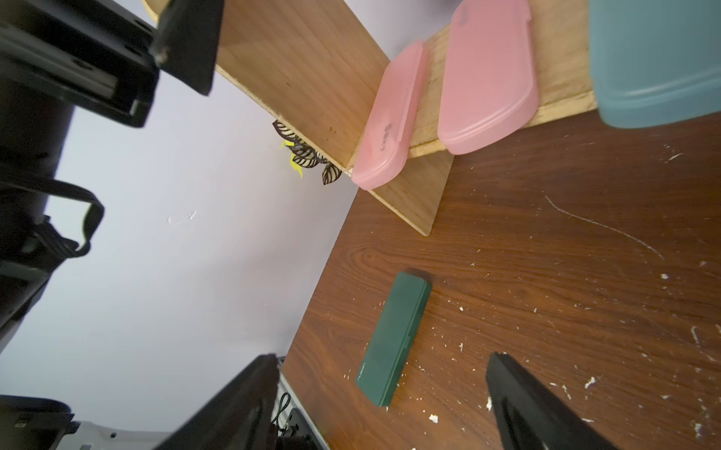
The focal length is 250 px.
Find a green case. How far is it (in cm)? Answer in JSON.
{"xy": [398, 335], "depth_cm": 41.5}
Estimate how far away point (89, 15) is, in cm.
12.9
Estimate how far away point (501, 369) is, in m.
0.086
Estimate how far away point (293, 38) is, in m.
0.335
